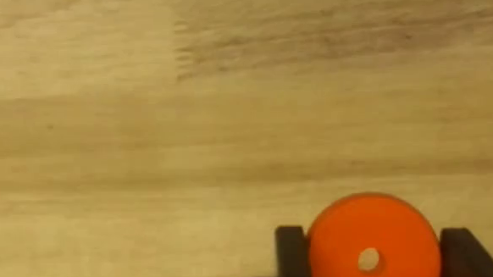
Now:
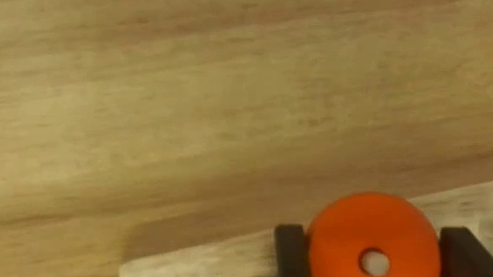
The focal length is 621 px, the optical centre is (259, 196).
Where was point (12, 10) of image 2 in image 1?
[180, 153]
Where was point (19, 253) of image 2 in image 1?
out of view
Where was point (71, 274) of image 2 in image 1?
out of view
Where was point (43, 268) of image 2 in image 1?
out of view
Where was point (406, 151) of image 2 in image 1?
out of view
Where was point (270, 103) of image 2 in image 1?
hidden
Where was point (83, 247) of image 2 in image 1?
out of view
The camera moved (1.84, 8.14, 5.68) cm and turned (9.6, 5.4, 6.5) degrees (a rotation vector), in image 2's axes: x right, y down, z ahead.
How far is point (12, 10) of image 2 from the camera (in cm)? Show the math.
Same point in image 1: (180, 153)
Lens distortion: small
With the camera's turn undone = (180, 153) rotated by (-9.6, -5.4, -6.5) degrees = (121, 270)
Disparity in y = 270 - 10 = 260 px
Pixels from centre = 270 - 196 = 74 px
Depth = (focal length · move down - pixels from centre · move ahead) / disparity = (621 · 8.14 - 74 · 5.68) / 260 = (5054.94 - 420.32) / 260 = 4634.62 / 260 = 17.8 cm
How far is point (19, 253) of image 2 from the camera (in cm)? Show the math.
Same point in image 1: out of view, so can't triangulate
Depth by eye ≈ 17.8 cm
